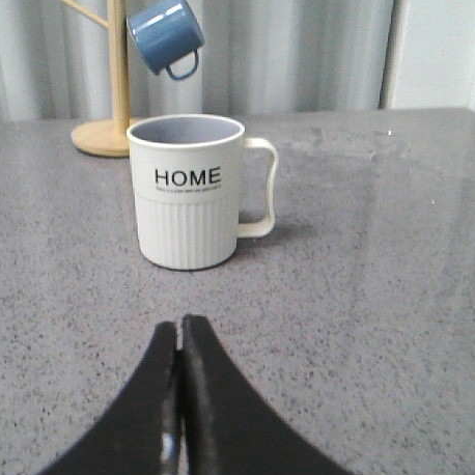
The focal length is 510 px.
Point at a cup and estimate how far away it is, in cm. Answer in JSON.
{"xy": [186, 158], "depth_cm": 33.1}
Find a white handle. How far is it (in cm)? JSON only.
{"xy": [248, 230], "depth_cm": 40.2}
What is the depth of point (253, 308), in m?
0.330
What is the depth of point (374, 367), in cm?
28.0
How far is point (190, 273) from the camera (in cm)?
37.1
